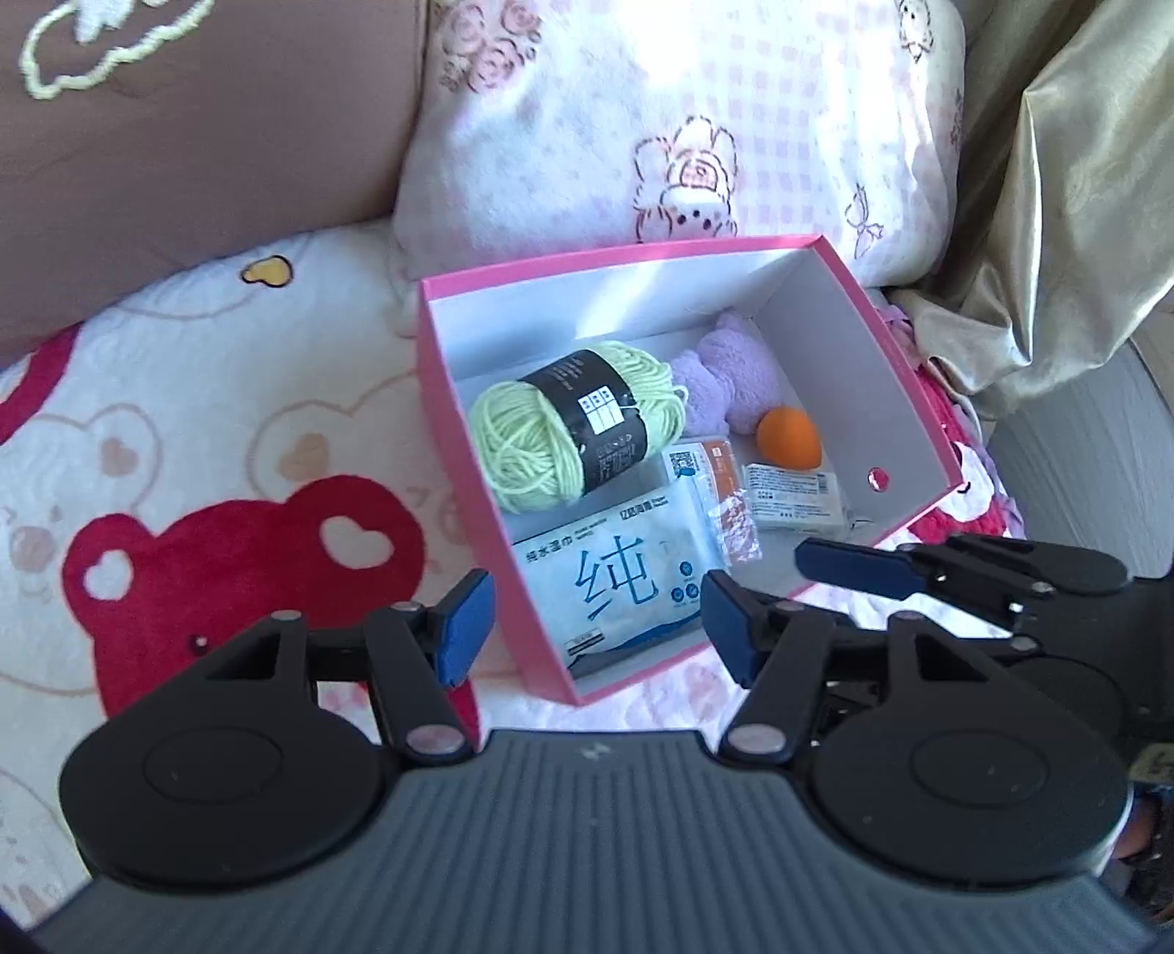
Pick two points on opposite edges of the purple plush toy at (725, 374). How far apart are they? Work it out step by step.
Actual span: about 7.6 cm
Edges: (716, 328), (737, 433)
Span in pixels = sqrt((737 - 716)^2 + (433 - 328)^2) = 107 px
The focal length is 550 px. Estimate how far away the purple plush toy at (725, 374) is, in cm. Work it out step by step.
Distance = focal length * actual span / span in pixels = 550 * 7.6 / 107 = 39.1 cm
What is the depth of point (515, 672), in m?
0.283
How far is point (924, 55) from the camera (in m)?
0.368
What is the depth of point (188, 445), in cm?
27.0
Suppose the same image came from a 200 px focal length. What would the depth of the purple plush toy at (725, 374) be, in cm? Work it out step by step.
Distance = focal length * actual span / span in pixels = 200 * 7.6 / 107 = 14.2 cm
